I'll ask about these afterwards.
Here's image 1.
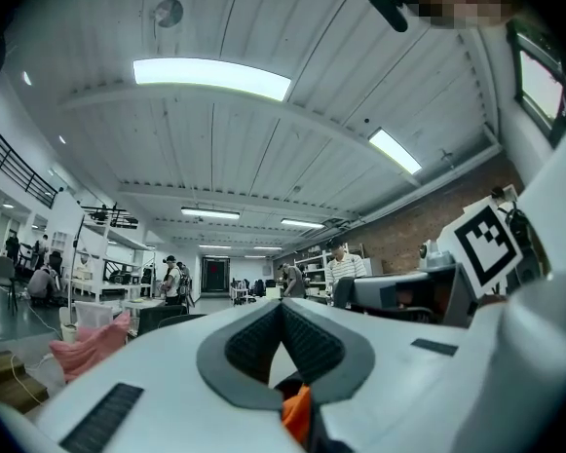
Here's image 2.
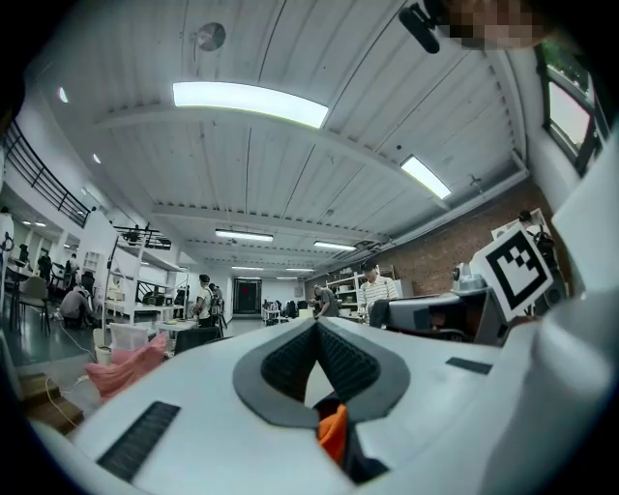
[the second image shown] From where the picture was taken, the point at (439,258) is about 2.68 meters away.
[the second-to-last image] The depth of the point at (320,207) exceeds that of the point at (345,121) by 2.14 meters.
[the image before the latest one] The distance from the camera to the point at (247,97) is 1.03 meters.
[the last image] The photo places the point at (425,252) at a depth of 3.02 meters.
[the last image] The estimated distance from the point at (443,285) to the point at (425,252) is 0.89 meters.
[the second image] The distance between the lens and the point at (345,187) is 2.21 meters.
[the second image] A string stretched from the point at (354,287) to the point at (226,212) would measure 4.08 meters.
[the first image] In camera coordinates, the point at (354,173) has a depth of 2.42 meters.
